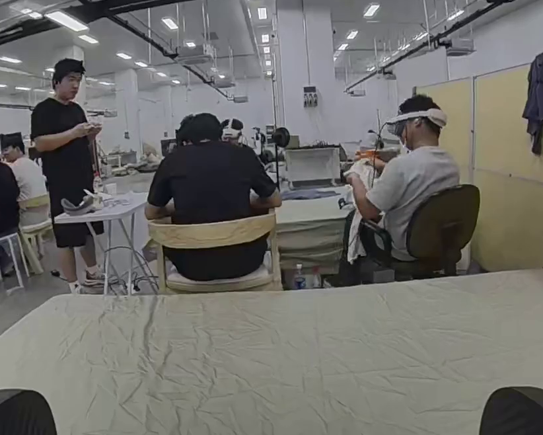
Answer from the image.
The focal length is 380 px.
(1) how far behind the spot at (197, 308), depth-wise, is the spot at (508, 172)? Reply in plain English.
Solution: Along the optical axis, the spot at (508, 172) is offset behind the spot at (197, 308) by 0.801 metres.
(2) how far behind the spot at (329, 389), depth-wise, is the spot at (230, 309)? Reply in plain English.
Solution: Along the optical axis, the spot at (230, 309) is offset behind the spot at (329, 389) by 0.426 metres.
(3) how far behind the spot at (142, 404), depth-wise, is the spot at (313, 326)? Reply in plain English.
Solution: Along the optical axis, the spot at (313, 326) is offset behind the spot at (142, 404) by 0.312 metres.
